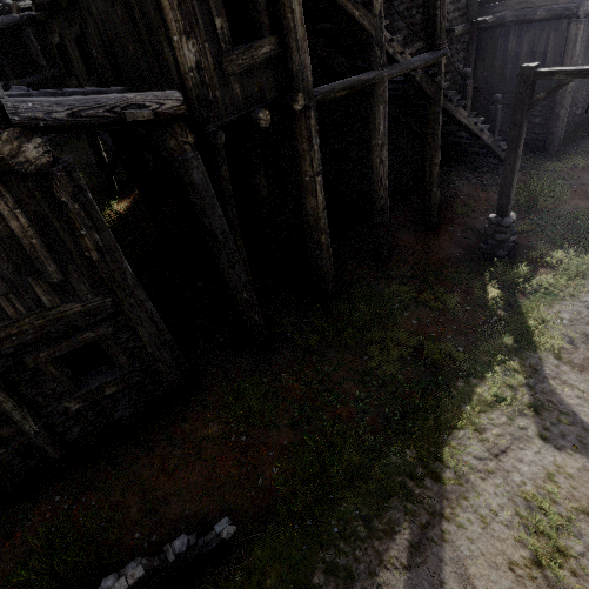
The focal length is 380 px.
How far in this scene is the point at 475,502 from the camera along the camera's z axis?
18.9 ft

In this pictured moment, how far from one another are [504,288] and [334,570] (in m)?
7.71

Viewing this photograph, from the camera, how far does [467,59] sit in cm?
1401

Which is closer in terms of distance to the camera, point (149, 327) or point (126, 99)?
point (126, 99)

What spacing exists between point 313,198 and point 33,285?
19.0 feet

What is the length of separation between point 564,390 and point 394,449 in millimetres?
3336

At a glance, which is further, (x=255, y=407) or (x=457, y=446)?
(x=255, y=407)

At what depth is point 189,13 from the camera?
5.82 metres

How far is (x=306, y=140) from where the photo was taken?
7.99 metres

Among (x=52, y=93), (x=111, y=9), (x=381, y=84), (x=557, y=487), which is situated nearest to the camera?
(x=557, y=487)

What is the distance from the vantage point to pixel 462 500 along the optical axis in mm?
5803

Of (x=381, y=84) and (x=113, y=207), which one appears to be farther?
(x=113, y=207)

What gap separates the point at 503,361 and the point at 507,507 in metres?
3.02

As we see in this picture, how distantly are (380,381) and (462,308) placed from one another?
311 centimetres

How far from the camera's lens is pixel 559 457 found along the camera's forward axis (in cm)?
621

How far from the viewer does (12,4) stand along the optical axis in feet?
49.3

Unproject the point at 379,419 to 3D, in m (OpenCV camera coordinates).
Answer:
(1.53, 2.29, 7.11)

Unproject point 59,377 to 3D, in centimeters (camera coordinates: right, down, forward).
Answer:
(-406, 143, 626)

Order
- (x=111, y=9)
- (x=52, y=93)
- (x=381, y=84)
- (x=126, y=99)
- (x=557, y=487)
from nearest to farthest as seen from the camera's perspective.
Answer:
(x=126, y=99)
(x=557, y=487)
(x=52, y=93)
(x=111, y=9)
(x=381, y=84)

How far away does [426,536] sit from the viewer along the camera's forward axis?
5412 mm

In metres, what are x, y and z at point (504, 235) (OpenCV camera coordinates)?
(5.59, -1.59, 10.43)

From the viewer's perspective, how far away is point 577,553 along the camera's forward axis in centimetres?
519

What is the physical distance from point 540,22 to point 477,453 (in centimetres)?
1638
